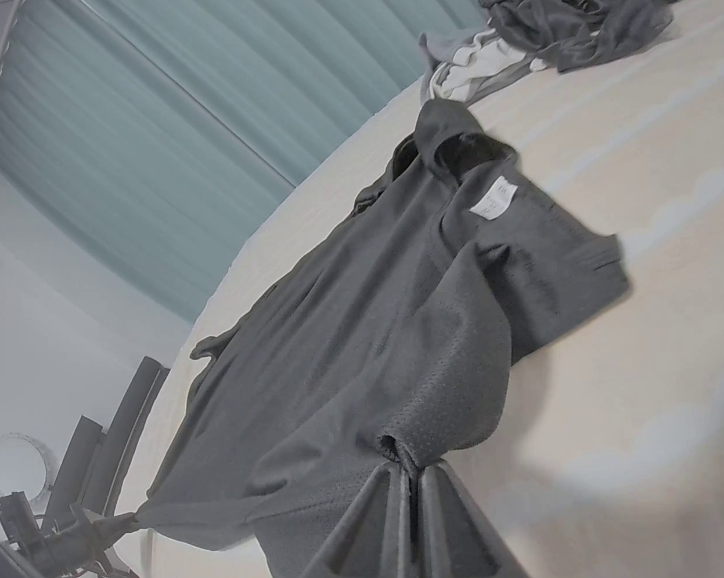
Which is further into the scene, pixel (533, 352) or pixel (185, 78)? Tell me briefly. Pixel (185, 78) lies farther out.
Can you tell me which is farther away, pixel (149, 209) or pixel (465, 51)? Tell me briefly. Pixel (149, 209), it's more distant.
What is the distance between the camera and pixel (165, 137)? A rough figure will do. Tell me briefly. Depth: 1.5 m.
